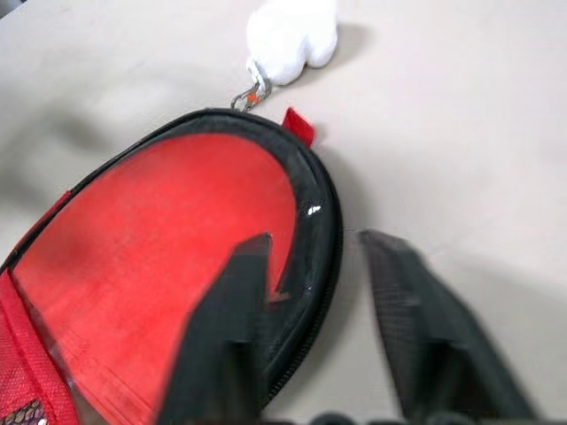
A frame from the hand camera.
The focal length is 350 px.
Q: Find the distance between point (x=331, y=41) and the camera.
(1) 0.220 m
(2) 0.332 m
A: 1
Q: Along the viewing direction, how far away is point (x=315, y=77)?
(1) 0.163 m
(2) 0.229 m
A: 2
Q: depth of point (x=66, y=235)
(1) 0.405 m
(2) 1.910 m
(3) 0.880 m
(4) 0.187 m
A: 4
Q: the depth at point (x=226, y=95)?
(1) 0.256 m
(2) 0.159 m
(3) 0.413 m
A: 1
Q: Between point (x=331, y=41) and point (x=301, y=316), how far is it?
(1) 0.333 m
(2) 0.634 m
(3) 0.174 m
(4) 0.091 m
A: 3
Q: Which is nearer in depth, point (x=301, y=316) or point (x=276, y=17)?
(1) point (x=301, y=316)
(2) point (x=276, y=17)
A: 1
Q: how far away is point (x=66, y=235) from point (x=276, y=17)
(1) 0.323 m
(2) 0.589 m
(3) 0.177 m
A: 3
